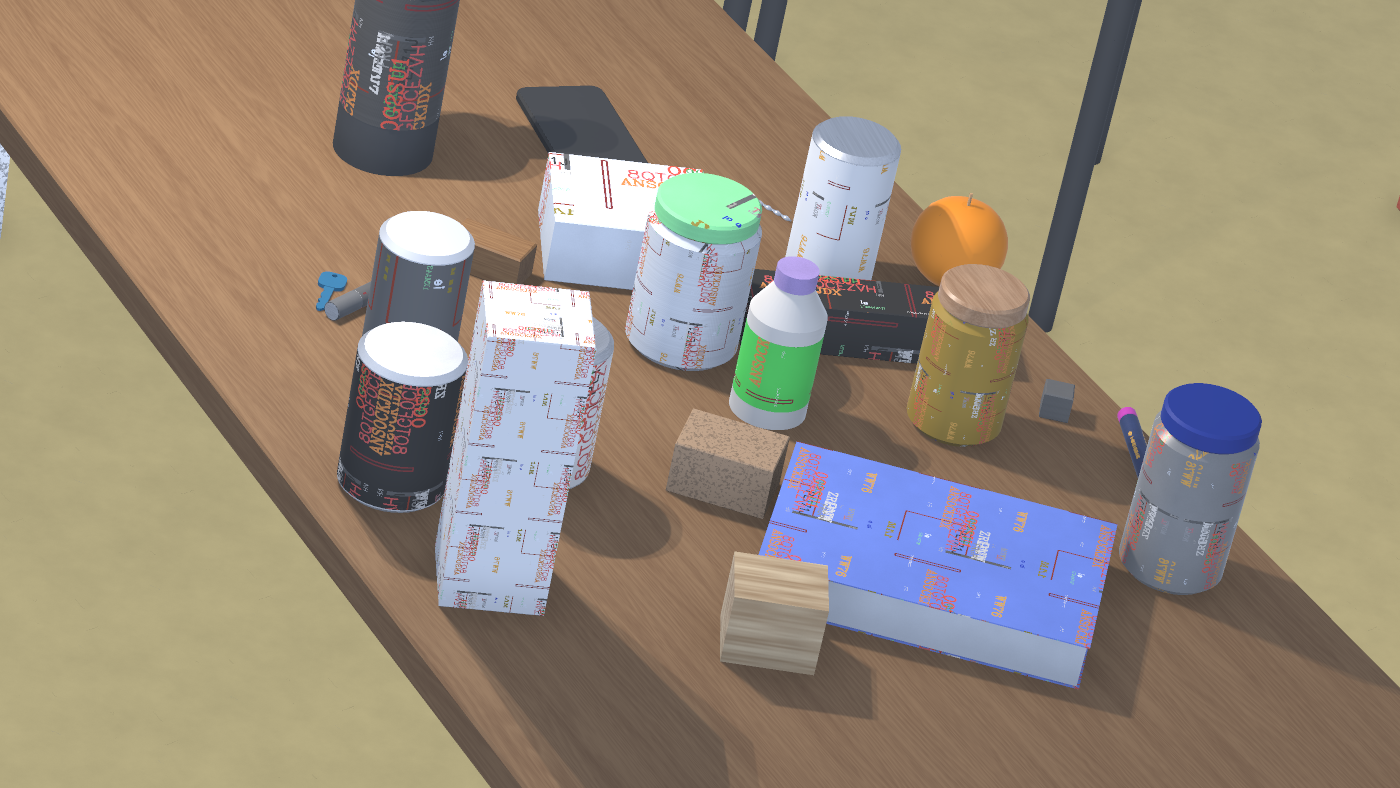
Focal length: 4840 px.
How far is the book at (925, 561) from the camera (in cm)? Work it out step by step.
Real span ≈ 22.7 cm
Edges: (770, 521), (1098, 606)
Span in pixels = √((1098 - 770)² + (606 - 521)²) = 339 px
Depth = focal length × real span / span in pixels = 4840 × 22.7 / 339 = 324.1 cm
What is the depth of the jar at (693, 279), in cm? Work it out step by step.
Real span ≈ 14.0 cm
Edges: (676, 368), (714, 175)
Span in pixels = √((714 - 676)² + (368 - 175)²) = 197 px
Depth = focal length × real span / span in pixels = 4840 × 14.0 / 197 = 344.0 cm
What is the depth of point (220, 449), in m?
4.612
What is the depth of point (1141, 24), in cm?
568.4
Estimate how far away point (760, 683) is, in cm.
315.3
